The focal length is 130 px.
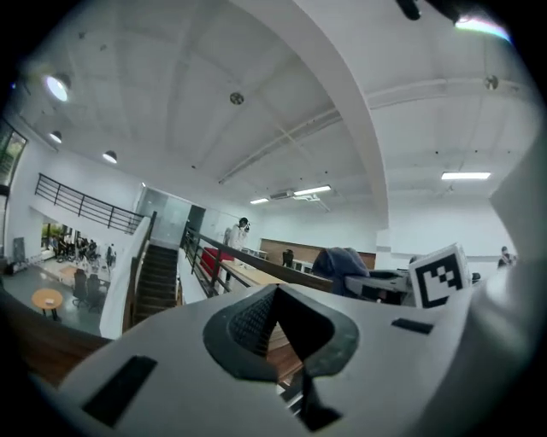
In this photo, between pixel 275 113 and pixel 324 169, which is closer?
pixel 275 113

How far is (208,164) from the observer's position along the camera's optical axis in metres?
4.48

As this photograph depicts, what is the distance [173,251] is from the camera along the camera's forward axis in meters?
4.28

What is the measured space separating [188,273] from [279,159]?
12.206 feet

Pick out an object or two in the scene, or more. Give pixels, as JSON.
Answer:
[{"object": "handrail", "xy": [38, 350]}]

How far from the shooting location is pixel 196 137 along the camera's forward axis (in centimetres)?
315.0

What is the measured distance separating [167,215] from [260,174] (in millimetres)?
5326

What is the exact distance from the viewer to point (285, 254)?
424.2 cm

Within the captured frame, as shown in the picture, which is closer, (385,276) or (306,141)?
(385,276)

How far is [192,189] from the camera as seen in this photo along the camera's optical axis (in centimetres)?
493.7

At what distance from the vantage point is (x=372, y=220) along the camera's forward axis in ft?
11.32

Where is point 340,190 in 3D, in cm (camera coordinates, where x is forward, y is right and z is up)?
(403.9, 217.1, 95.9)

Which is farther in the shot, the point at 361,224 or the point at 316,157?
the point at 361,224

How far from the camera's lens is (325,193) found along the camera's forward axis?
13.860 feet

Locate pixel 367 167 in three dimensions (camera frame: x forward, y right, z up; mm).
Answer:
(1253, 1062, 597)

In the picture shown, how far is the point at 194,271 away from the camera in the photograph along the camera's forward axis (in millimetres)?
2365

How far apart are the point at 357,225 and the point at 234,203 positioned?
5411 mm

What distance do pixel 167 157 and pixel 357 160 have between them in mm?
6490
